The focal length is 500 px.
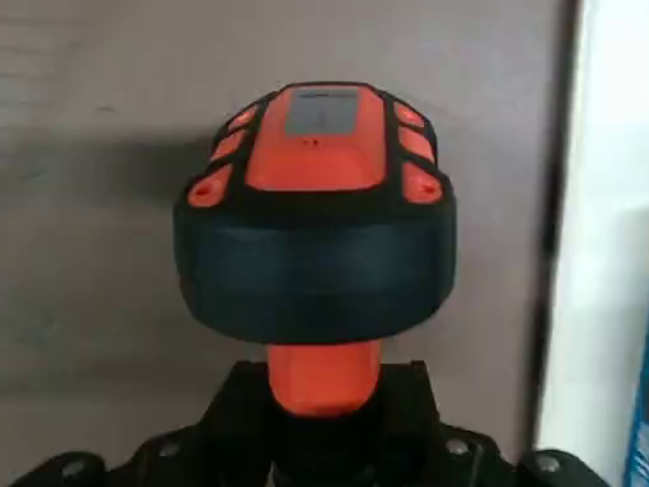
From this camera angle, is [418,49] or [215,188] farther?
[418,49]

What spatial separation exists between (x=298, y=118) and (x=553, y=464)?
0.09 metres

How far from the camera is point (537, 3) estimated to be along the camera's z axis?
189 mm

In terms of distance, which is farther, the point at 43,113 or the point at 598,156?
the point at 43,113

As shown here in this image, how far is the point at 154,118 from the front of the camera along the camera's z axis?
215 millimetres

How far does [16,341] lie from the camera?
0.24 metres

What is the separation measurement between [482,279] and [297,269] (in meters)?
0.15

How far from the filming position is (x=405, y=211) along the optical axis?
3.46 inches

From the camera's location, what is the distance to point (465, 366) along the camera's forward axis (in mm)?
226

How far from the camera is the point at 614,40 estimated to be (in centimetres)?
18.8

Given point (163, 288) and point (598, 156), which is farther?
point (163, 288)

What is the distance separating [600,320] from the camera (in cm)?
21.3

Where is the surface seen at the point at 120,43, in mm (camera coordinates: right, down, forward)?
(-85, -83, 210)

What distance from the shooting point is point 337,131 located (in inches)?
4.30

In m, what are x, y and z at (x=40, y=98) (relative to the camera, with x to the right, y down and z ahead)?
(-0.121, -0.062, 0.218)

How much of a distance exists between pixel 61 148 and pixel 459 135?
6.75 inches

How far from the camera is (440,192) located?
0.10 meters

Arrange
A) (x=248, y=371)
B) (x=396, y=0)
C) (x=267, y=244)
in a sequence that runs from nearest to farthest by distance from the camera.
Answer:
(x=267, y=244)
(x=248, y=371)
(x=396, y=0)

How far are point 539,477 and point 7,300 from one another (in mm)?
240

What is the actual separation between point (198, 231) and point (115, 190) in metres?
0.15

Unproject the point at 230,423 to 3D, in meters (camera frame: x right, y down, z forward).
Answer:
(-0.021, 0.040, 0.113)

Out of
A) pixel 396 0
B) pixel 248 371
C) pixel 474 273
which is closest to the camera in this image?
pixel 248 371
